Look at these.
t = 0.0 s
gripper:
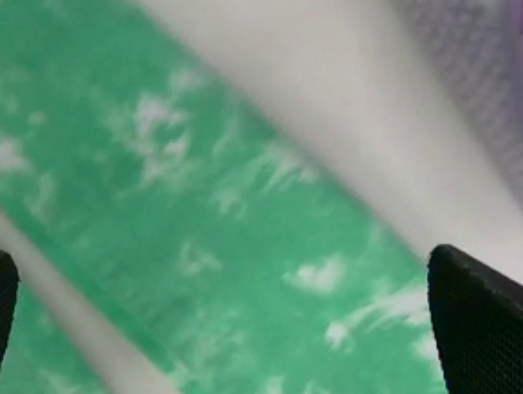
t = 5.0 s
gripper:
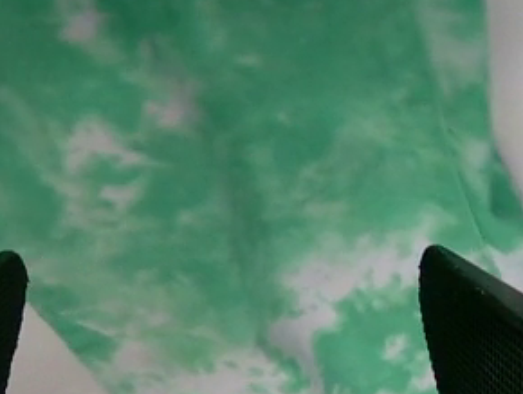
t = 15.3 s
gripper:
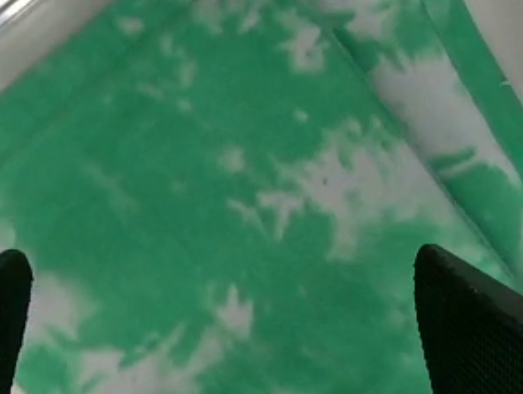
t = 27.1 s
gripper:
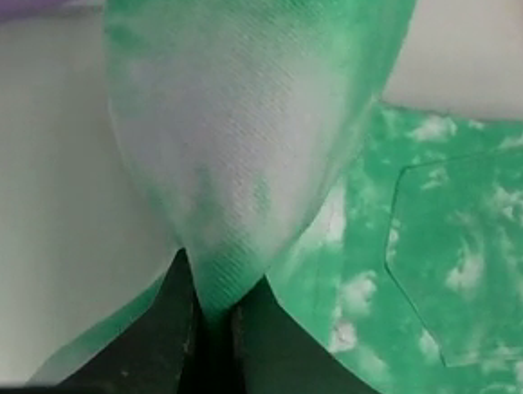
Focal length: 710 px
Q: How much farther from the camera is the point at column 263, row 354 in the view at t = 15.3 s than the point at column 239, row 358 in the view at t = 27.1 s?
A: 13.8 cm
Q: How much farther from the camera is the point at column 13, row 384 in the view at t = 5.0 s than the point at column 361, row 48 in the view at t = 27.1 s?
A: 11.6 cm
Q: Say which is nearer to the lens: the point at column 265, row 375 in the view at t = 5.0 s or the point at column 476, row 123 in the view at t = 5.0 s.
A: the point at column 476, row 123 in the view at t = 5.0 s
